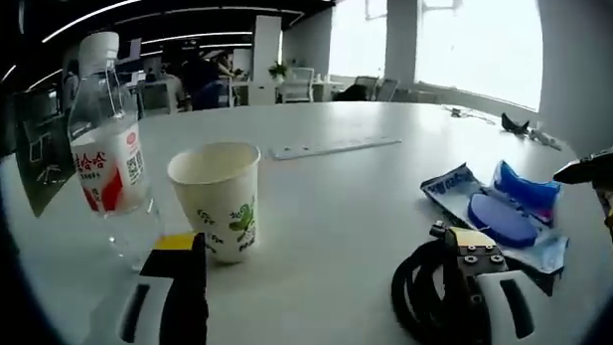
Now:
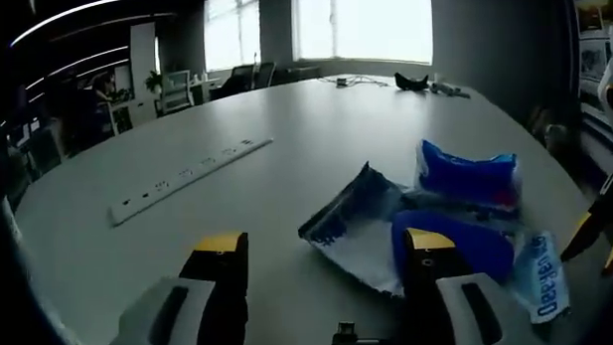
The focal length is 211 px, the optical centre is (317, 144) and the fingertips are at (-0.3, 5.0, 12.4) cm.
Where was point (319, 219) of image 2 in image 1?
[433, 182]
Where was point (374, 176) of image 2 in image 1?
[467, 172]
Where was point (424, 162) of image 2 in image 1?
[499, 174]
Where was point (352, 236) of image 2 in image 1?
[448, 195]
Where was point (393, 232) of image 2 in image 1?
[470, 203]
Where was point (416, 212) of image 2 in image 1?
[486, 195]
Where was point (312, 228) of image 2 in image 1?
[428, 184]
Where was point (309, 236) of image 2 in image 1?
[426, 187]
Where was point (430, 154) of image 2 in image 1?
[504, 170]
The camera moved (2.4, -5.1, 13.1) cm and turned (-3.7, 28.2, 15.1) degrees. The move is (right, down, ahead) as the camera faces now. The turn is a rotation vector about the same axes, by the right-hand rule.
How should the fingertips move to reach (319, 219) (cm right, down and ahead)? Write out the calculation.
Match in image 1: (433, 182)
Lens distortion: large, but it mostly cancels out here
Without the rotation = (433, 182) rotated by (3.7, -28.2, -15.1) degrees = (323, 149)
Parallax in y = 149 - 219 = -70 px
Pixels from centre = 149 - 144 = 5 px
Depth = (focal length · move down - pixels from centre · move ahead) / parallax = (211 · (-5.1) - 5 · 13.1) / (-70) = (-1076.1 - 65.5) / (-70) = -1141.6 / (-70) = 16.3 cm
Right of the camera ≈ 0.1 cm
Down from the camera ≈ 6.1 cm
Offset = (right, down, depth) - fingertips = (0.1, 6.1, 16.3) - (-0.3, 5.0, 12.4) = (0.4, 1.1, 3.9) cm
If I closed now, would that point be between the fingertips? no
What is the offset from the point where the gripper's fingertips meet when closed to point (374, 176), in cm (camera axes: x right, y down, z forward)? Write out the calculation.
Match in image 1: (467, 172)
Lens distortion: too large to triangulate
Estimated depth ≈ 19.0 cm
Right of the camera = (x - centre x) · depth / focal length = (374 - 317) · 19.0 / 211 = 5.1 cm
Down from the camera = (y - centre y) · depth / focal length = (176 - 144) · 19.0 / 211 = 2.9 cm
Offset = (right, down, depth) - fingertips = (5.1, 2.9, 19.0) - (-0.3, 5.0, 12.4) = (5.4, -2.1, 6.6) cm
If I closed now, would that point be between the fingertips? no
